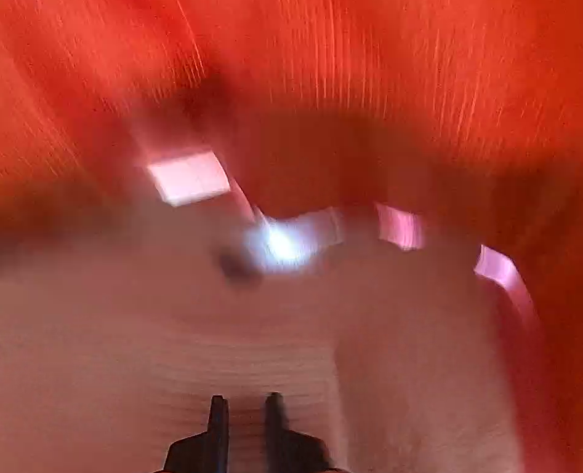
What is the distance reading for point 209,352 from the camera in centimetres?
13.7

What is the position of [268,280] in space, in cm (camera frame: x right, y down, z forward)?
(-1.0, 1.9, 16.0)

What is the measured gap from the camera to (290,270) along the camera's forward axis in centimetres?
16.3

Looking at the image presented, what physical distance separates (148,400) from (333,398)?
0.069 m

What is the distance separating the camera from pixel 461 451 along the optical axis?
0.349 ft

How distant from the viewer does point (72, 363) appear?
0.133m

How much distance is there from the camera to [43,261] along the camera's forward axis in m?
0.171

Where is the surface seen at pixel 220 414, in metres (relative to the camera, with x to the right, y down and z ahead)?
(-0.020, 0.051, 0.099)

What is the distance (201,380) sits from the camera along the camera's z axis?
12.8cm

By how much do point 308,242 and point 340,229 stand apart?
16mm

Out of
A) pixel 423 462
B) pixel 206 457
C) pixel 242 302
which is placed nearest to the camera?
pixel 206 457

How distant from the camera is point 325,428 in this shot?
115mm

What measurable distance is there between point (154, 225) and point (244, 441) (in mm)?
114

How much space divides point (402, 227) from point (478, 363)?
0.224 ft

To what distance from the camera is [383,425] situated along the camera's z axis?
4.51 inches

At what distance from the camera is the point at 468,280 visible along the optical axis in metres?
0.155

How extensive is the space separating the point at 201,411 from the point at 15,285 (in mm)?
128

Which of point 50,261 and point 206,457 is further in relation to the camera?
point 50,261

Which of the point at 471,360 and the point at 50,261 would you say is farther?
the point at 50,261

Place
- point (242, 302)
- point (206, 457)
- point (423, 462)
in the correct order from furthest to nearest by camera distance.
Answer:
point (242, 302), point (423, 462), point (206, 457)

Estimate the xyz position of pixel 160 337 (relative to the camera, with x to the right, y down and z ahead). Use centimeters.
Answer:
(-5.2, 4.0, 14.2)

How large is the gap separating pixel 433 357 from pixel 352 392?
1.40 inches
